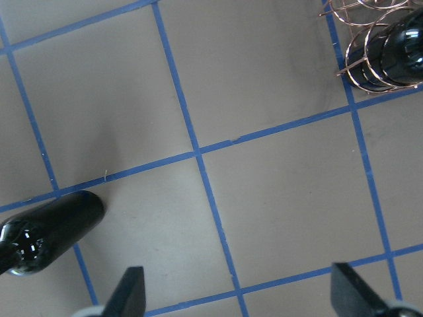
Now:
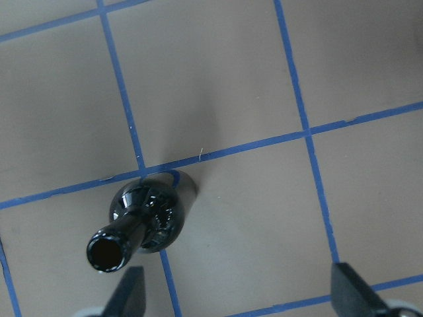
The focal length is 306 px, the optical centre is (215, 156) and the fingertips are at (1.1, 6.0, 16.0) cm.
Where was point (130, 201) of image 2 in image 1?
[6, 234]
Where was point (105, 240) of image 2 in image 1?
out of view
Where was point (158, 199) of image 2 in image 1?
[31, 232]
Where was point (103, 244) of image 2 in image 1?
out of view
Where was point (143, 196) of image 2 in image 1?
[18, 230]
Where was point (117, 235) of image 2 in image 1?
out of view
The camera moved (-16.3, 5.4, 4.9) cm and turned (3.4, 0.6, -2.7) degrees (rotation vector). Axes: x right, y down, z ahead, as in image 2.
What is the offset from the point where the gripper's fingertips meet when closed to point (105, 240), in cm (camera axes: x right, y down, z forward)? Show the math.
Same point in image 1: out of view, so can't triangulate
Depth ≈ 19.8 cm
Right of the camera = (x - centre x) × depth / focal length = (105 - 215) × 19.8 / 306 = -7.1 cm
Down from the camera = (y - centre y) × depth / focal length = (240 - 156) × 19.8 / 306 = 5.4 cm
From the fingertips = (right, down, depth) - fingertips = (-7.1, 5.4, 19.8) - (1.1, 6.0, 16.0) = (-8.2, -0.6, 3.8) cm
Between the fingers? no
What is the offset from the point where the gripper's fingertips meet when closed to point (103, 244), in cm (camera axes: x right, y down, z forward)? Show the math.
Same point in image 1: out of view, so can't triangulate
Depth ≈ 19.8 cm
Right of the camera = (x - centre x) × depth / focal length = (103 - 215) × 19.8 / 306 = -7.2 cm
Down from the camera = (y - centre y) × depth / focal length = (244 - 156) × 19.8 / 306 = 5.7 cm
From the fingertips = (right, down, depth) - fingertips = (-7.2, 5.7, 19.8) - (1.1, 6.0, 16.0) = (-8.3, -0.3, 3.8) cm
Between the fingers? no
